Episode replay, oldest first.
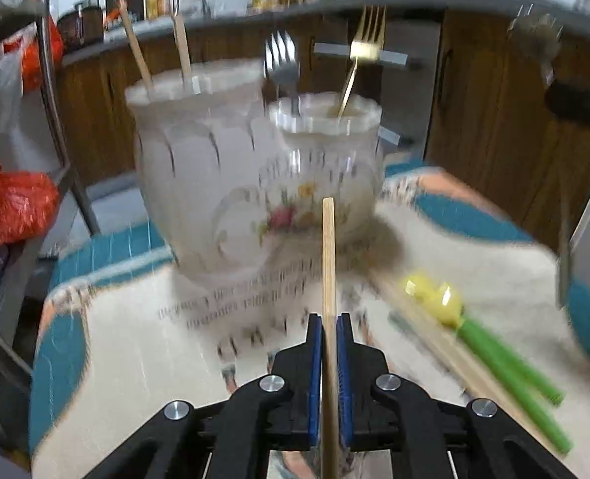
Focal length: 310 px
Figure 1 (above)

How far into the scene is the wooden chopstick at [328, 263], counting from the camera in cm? Approximately 14.9 cm
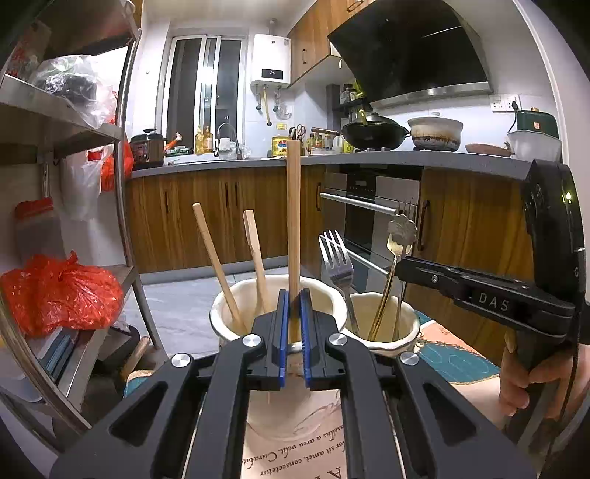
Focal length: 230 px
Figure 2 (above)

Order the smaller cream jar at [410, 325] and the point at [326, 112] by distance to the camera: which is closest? The smaller cream jar at [410, 325]
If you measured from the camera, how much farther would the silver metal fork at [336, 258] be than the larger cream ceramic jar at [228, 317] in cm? Approximately 6.9 cm
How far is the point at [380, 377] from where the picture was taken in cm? Approximately 6.4 cm
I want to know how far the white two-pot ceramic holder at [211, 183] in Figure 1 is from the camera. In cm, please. Approximately 15.4 cm
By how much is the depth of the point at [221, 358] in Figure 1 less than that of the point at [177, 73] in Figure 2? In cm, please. 133.7 cm
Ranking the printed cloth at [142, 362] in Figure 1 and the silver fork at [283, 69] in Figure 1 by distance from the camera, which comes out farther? The silver fork
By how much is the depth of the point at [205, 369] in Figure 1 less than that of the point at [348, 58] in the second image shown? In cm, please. 91.9 cm
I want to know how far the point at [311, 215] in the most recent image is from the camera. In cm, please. Approximately 128.0 cm
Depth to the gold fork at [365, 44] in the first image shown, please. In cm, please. Approximately 21.4 cm
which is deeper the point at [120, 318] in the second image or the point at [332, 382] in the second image The point at [120, 318] in the second image
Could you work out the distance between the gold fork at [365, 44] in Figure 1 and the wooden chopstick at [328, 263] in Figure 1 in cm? Approximately 19.1 cm
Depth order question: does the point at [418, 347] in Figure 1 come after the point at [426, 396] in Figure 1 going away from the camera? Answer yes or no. Yes
